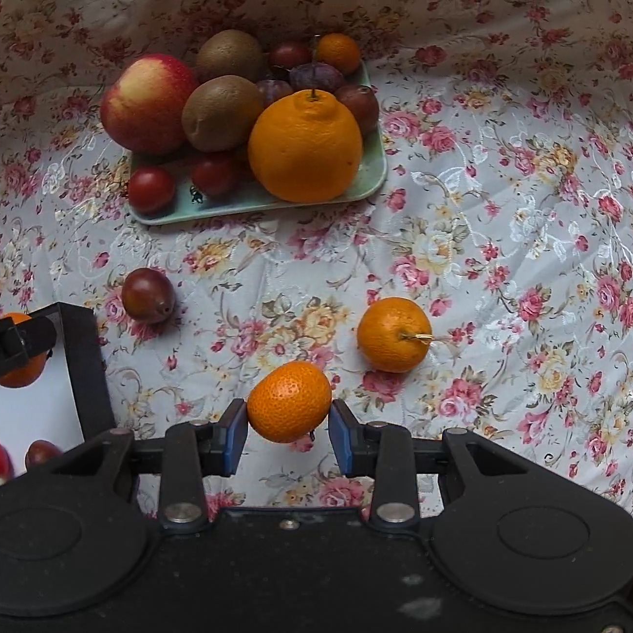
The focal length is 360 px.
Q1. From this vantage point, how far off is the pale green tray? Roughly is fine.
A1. 217mm.

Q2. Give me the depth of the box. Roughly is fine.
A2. 209mm.

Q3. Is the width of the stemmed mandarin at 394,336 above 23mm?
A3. Yep.

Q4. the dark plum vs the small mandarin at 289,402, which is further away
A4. the dark plum

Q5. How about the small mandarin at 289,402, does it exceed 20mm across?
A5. Yep.

